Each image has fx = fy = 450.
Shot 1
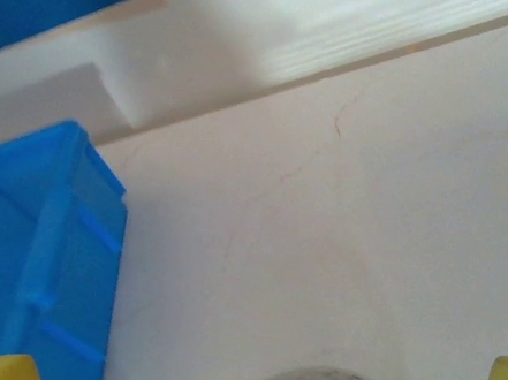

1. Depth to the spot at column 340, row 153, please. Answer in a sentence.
Its depth is about 376 millimeters.
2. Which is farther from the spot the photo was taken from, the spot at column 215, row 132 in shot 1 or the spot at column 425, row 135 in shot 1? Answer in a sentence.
The spot at column 215, row 132 in shot 1 is more distant.
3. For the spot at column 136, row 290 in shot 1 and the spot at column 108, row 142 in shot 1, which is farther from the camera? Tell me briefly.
Looks like the spot at column 108, row 142 in shot 1.
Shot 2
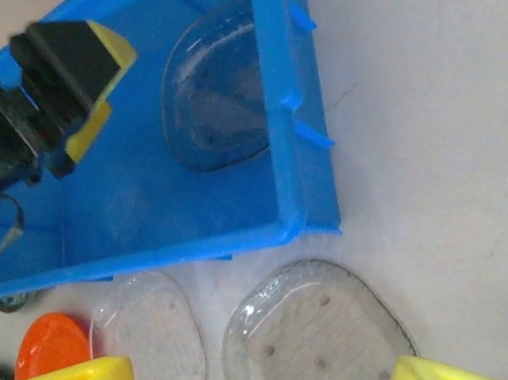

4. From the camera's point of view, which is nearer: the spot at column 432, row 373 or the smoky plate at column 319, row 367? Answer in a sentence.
It looks like the spot at column 432, row 373 is nearer.
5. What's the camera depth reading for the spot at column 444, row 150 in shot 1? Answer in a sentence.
I'd estimate 342 millimeters.
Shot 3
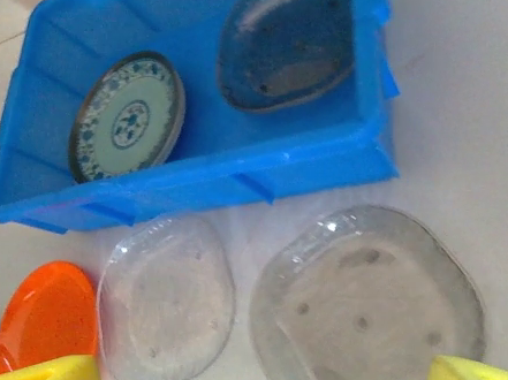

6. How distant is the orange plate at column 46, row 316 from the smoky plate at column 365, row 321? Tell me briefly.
approx 326 millimeters
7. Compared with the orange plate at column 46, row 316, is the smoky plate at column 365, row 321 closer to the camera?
Yes
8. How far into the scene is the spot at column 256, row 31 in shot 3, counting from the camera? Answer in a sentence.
It's 424 millimeters away.
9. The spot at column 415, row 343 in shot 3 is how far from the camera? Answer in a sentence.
The camera is 277 millimeters from the spot at column 415, row 343 in shot 3.
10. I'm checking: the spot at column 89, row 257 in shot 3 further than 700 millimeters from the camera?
No
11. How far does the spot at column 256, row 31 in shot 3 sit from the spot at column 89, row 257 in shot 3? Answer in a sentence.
My estimate is 276 millimeters.
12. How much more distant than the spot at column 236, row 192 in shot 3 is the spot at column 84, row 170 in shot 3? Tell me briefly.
Just about 113 millimeters.
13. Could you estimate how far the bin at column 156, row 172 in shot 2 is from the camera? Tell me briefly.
441 millimeters from the camera.
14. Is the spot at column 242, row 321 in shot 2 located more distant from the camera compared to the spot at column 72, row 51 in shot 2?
Yes
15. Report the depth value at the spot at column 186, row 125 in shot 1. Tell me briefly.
Around 476 millimeters.
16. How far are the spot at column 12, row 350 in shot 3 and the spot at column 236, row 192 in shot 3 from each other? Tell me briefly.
Best guess: 302 millimeters.
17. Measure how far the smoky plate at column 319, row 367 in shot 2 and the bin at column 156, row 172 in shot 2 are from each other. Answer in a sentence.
My estimate is 237 millimeters.
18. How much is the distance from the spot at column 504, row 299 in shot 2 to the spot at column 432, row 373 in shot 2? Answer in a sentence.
The distance is about 223 millimeters.
